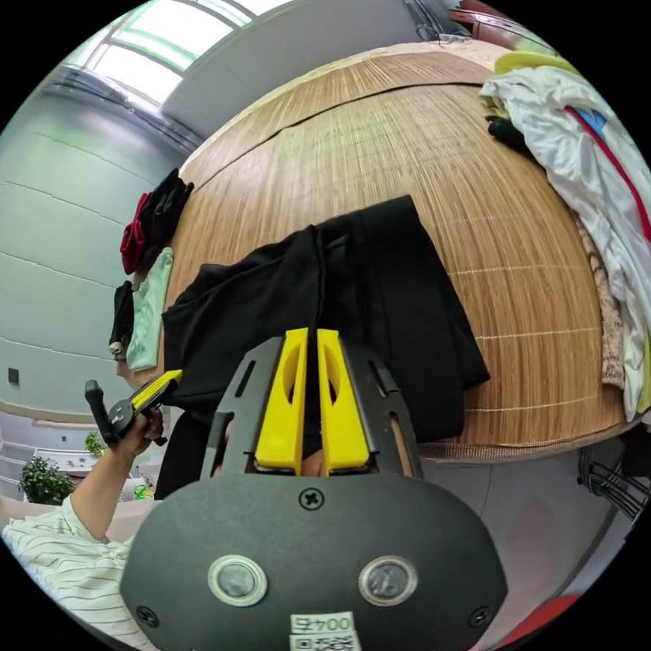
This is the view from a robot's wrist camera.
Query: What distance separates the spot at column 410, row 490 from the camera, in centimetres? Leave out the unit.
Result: 4
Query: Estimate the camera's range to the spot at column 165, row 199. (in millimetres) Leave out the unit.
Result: 628
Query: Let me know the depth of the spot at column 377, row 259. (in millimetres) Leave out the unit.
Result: 216
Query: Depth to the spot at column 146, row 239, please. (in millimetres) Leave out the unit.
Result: 694
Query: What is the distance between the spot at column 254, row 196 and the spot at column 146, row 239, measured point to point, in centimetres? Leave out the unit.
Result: 69
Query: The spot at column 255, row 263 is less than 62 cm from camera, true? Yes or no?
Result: yes
